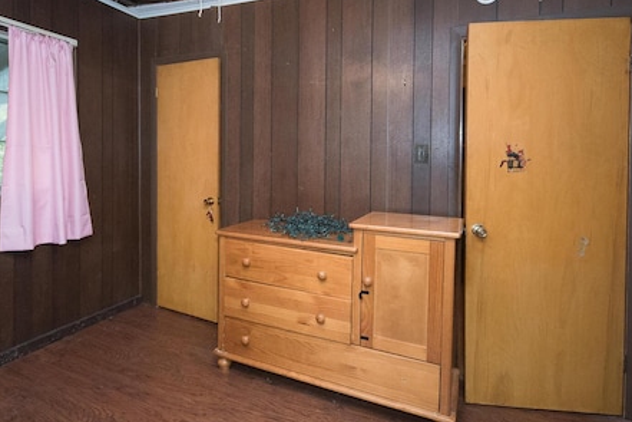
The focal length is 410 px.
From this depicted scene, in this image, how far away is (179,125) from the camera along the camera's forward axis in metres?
3.20

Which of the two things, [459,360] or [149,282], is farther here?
[149,282]

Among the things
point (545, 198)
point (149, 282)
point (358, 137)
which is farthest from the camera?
point (149, 282)

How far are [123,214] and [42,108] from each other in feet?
3.55

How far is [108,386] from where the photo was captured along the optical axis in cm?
217

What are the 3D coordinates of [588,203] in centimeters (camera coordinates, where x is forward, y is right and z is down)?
(222, 133, -4)

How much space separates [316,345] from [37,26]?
8.59ft

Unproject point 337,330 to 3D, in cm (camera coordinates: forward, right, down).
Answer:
(217, 10, 63)

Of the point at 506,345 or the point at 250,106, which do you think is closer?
the point at 506,345

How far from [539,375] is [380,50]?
6.65 ft

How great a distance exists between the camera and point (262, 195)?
2.98 meters

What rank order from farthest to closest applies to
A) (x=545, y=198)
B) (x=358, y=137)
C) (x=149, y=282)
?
(x=149, y=282)
(x=358, y=137)
(x=545, y=198)

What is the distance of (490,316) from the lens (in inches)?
90.8

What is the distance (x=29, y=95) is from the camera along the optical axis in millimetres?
2291

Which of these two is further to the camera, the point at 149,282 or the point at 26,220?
the point at 149,282

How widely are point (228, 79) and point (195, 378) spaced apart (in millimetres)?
2102

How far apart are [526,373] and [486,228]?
0.79 meters

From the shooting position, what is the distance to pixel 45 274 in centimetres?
254

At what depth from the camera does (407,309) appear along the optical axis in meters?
2.05

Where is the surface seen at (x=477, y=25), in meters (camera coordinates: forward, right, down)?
(2.23, 0.82, -0.96)

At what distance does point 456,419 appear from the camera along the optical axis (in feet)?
6.95

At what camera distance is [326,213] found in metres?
2.80

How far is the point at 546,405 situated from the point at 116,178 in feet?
10.4
